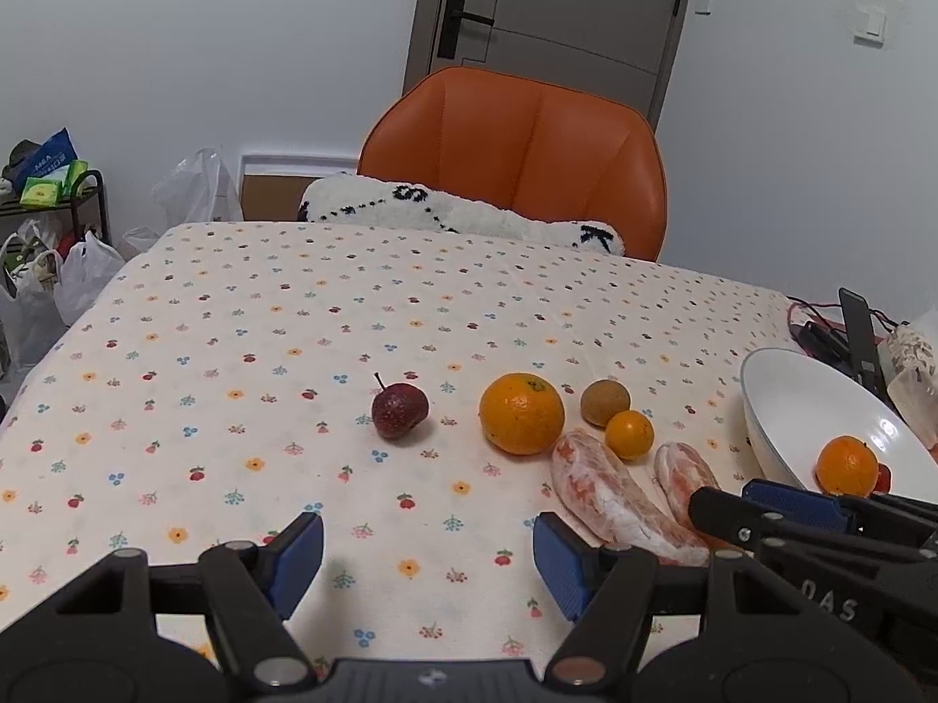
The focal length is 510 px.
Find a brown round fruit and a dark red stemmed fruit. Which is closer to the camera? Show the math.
Brown round fruit: pixel (605, 399), depth: about 25.7 cm
Dark red stemmed fruit: pixel (399, 405), depth: about 22.6 cm
Comparison: 22.6 < 25.7
Answer: dark red stemmed fruit
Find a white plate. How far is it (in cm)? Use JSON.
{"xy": [798, 403], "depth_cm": 30.2}
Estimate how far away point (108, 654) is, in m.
0.05
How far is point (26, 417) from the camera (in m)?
0.20
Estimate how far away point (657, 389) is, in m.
0.31
